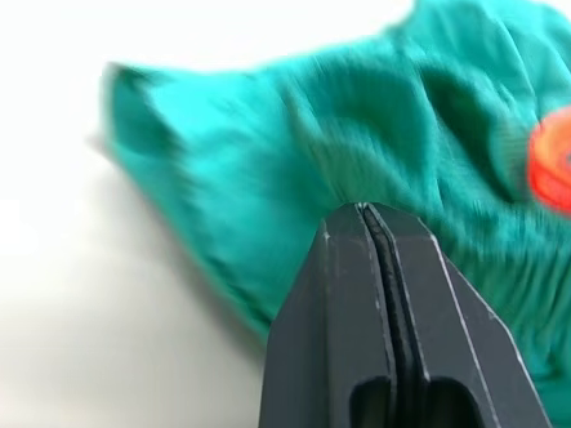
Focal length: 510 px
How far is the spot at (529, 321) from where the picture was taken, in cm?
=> The spot at (529, 321) lies at roughly 9.8cm from the camera.
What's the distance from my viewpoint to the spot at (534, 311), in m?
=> The range from the camera to the spot at (534, 311) is 0.098m.
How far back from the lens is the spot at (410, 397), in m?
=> The spot at (410, 397) is at a depth of 0.060m.
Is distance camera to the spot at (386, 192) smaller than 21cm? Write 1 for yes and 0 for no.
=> 1
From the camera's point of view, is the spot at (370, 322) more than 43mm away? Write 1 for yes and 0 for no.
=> 1
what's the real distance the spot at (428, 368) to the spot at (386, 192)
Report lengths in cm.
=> Measured in 3D, the distance from the spot at (428, 368) to the spot at (386, 192) is 4.9cm.
